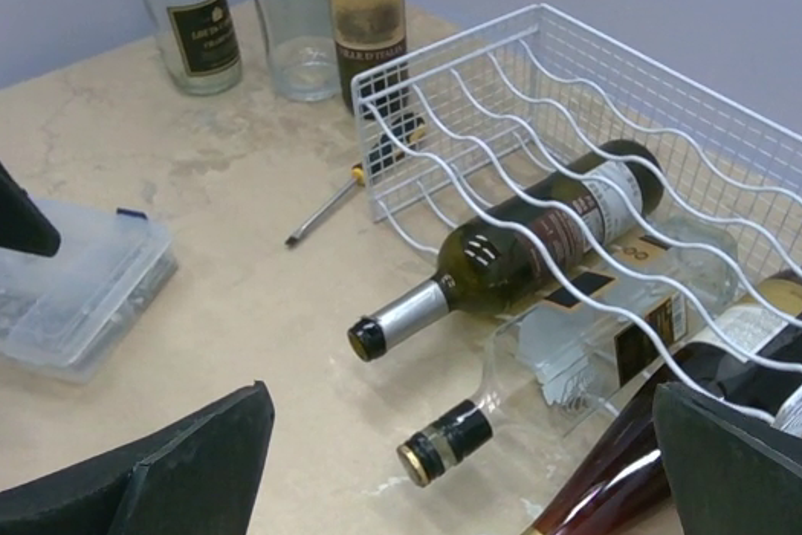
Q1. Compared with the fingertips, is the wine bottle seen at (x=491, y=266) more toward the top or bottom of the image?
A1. The wine bottle seen at (x=491, y=266) is closer to the top edge than the fingertips.

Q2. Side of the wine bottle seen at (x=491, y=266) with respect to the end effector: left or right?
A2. Should be right.

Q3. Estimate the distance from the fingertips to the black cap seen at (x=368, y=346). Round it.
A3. 0.31 meters from the fingertips.

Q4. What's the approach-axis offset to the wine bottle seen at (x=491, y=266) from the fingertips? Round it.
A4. Approx. 0.26 meters.

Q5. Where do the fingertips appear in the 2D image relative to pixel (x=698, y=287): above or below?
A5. The fingertips appear below pixel (x=698, y=287) in the 2D image.

